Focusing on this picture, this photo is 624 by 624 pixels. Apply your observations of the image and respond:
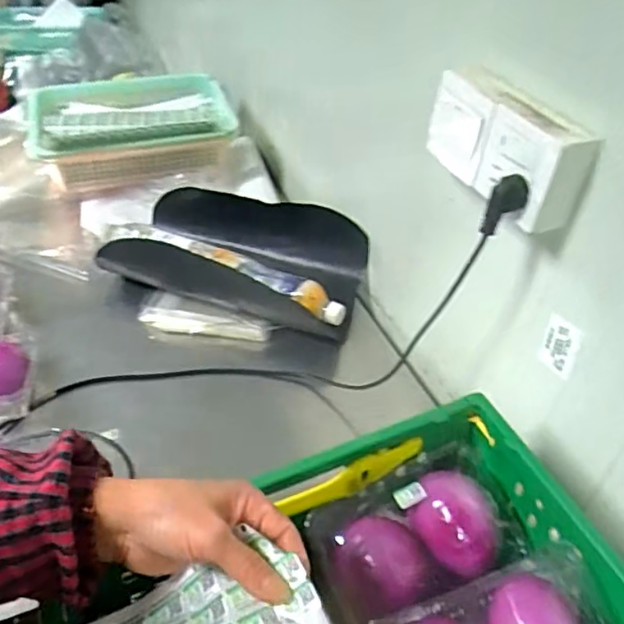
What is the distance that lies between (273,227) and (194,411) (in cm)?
32.6

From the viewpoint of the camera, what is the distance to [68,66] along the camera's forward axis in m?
1.579

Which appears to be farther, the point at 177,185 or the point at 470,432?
the point at 177,185

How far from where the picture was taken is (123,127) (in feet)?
3.323

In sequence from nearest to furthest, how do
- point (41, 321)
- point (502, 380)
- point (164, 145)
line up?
point (502, 380) → point (41, 321) → point (164, 145)

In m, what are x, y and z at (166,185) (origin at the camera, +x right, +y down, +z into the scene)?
(-0.246, -0.214, 1.017)

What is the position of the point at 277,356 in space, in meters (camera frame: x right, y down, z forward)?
(-0.048, 0.064, 0.854)

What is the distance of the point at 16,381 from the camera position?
704 mm

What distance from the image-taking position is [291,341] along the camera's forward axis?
0.846 metres

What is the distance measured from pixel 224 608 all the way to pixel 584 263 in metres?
0.453

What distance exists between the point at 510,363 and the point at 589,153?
257 millimetres

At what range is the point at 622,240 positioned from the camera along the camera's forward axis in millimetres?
578

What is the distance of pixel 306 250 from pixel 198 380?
0.905 feet

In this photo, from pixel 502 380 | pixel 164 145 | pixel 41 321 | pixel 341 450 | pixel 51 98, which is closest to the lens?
pixel 341 450

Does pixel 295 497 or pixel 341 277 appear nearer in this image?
pixel 295 497

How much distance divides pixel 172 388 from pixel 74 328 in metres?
0.216

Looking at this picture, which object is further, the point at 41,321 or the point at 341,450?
the point at 41,321

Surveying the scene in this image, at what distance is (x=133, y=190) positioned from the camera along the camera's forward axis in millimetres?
1037

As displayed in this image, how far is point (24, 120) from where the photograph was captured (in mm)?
1173

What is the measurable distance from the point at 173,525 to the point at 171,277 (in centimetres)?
53.8

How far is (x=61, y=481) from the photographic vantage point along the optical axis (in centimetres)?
36.9

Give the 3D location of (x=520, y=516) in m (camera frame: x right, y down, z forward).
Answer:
(0.191, 0.187, 0.549)

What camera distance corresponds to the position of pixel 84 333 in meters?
0.894
